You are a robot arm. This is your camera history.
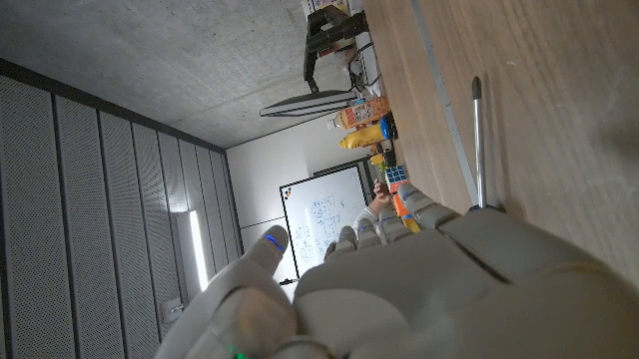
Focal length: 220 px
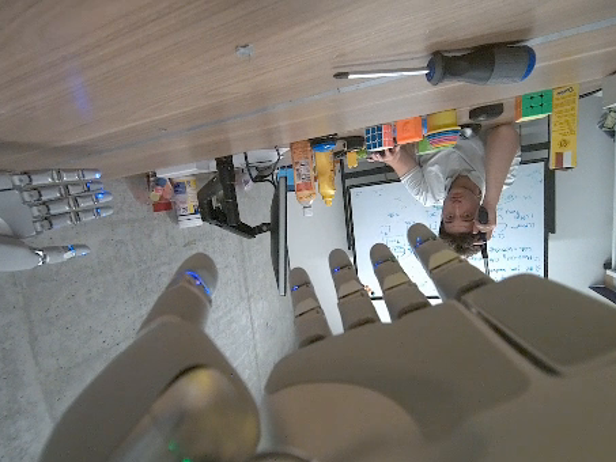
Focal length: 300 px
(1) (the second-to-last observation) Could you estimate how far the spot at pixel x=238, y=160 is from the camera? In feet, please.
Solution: Roughly 8.2 ft.
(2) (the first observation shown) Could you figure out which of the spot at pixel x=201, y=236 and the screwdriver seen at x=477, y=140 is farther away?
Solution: The spot at pixel x=201, y=236.
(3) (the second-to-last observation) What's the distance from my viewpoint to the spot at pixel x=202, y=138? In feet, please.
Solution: Roughly 7.1 ft.
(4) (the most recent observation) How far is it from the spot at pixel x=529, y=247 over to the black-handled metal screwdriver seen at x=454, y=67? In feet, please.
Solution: Roughly 6.6 ft.
